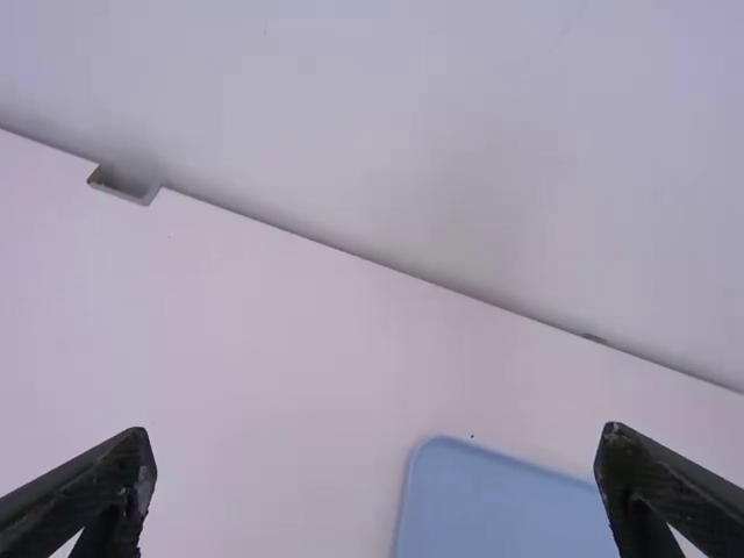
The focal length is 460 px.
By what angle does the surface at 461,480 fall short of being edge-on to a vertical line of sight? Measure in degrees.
about 90°
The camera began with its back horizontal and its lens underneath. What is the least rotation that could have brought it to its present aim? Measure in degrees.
about 38°
